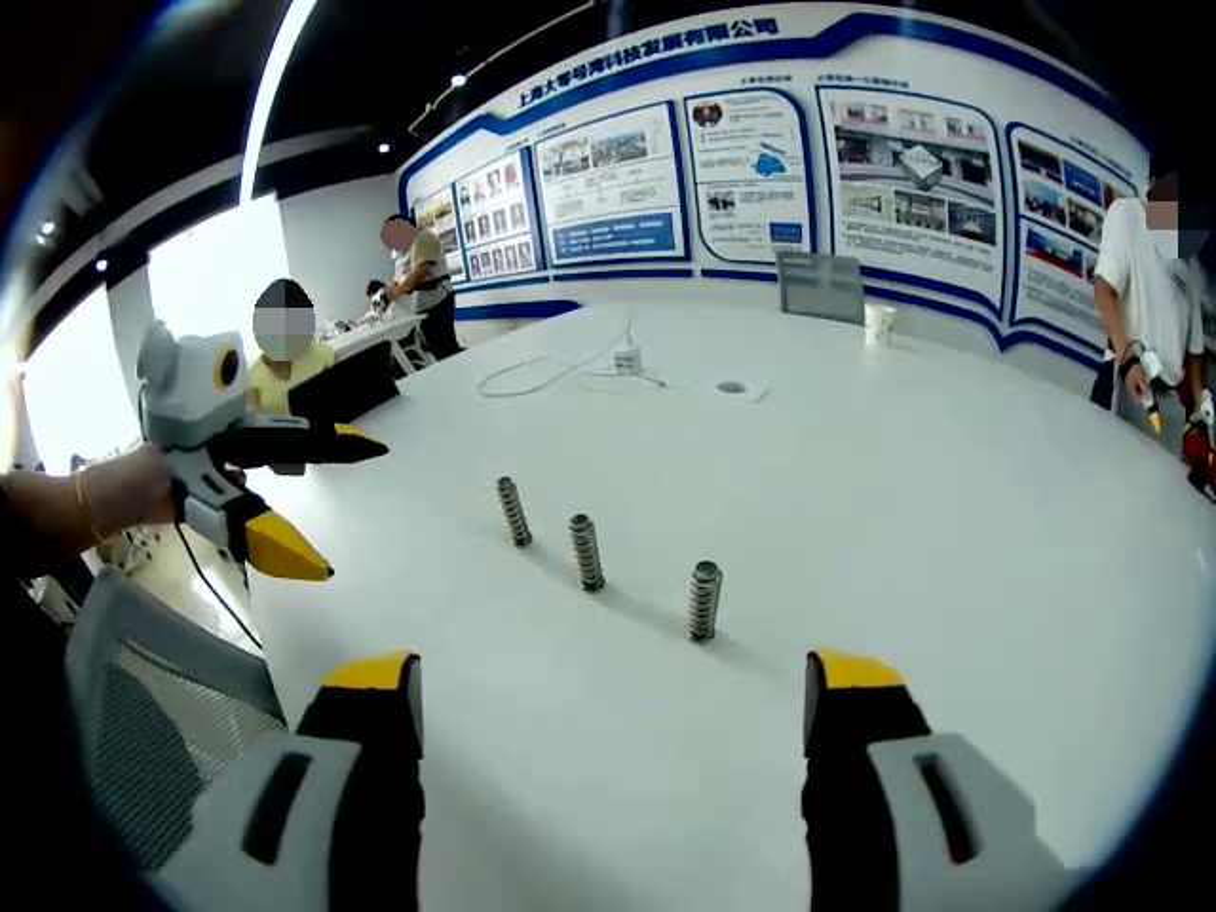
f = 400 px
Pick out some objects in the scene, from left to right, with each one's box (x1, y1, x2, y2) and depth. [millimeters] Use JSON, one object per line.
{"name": "blue white wall poster", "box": [414, 184, 464, 281], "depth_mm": 3233}
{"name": "blue white wall poster", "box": [456, 150, 538, 281], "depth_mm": 2917}
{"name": "metal spring", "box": [498, 477, 532, 547], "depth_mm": 280}
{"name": "blue white wall poster", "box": [536, 103, 684, 266], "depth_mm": 2139}
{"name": "metal spring", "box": [570, 513, 604, 591], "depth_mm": 231}
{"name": "blue white wall poster", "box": [684, 89, 811, 264], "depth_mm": 1511}
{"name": "metal spring", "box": [688, 560, 722, 640], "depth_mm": 186}
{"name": "gray mesh chair", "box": [777, 251, 864, 325], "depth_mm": 1512}
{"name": "white paper cup", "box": [864, 304, 897, 346], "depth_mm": 645}

